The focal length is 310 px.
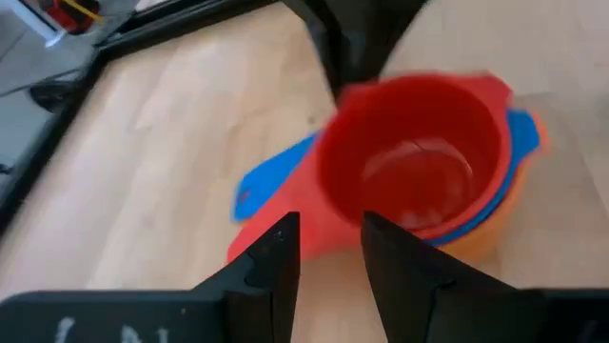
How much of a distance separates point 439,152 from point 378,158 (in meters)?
0.030

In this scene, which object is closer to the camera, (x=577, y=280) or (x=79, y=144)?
(x=577, y=280)

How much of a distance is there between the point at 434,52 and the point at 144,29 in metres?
0.388

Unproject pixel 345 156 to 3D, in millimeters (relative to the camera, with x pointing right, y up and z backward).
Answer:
(19, 9, -153)

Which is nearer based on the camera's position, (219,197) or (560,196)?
(560,196)

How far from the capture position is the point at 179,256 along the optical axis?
22.0 cm

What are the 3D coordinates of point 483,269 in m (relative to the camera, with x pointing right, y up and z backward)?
(0.084, -0.045, -0.145)

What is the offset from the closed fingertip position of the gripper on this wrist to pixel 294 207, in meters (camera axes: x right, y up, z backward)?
(-0.016, 0.004, -0.028)

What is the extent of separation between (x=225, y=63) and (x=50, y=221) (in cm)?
23.8

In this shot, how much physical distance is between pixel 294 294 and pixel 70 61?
0.535 m

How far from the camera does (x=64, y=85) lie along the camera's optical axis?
0.402 m

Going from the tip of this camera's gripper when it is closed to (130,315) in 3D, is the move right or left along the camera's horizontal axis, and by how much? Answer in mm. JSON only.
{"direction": "left", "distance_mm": 31}

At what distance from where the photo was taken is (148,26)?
418 mm

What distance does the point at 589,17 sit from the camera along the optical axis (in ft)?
0.628

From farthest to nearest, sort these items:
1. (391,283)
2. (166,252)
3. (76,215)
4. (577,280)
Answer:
(76,215)
(166,252)
(577,280)
(391,283)

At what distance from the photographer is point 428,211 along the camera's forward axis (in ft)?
0.465

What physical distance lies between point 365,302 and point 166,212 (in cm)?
17.2

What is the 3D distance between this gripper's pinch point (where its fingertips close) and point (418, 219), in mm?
52

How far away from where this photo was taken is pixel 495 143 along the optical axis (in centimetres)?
11.9

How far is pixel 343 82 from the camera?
0.164 metres

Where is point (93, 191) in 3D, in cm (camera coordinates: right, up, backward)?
(-21.1, -1.6, -30.2)

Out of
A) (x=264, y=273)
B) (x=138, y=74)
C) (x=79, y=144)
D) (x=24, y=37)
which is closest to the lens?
(x=264, y=273)

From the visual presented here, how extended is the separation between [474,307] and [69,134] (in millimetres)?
472

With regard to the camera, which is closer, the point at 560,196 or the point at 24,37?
the point at 560,196

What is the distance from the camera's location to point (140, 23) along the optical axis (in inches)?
17.42

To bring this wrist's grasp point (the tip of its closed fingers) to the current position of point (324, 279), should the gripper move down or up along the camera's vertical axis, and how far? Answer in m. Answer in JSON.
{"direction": "down", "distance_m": 0.040}

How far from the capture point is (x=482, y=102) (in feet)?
0.391
